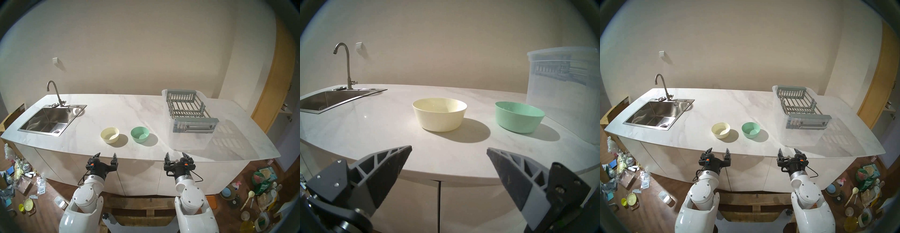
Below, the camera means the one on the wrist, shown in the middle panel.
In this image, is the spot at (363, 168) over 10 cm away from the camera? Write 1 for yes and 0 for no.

0

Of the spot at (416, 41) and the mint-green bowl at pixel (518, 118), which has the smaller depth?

the mint-green bowl at pixel (518, 118)

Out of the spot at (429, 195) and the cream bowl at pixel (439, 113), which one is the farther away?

the cream bowl at pixel (439, 113)

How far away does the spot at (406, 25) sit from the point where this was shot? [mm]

about 967 mm

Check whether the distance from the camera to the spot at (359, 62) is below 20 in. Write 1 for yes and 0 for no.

0

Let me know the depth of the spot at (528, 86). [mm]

about 465 mm

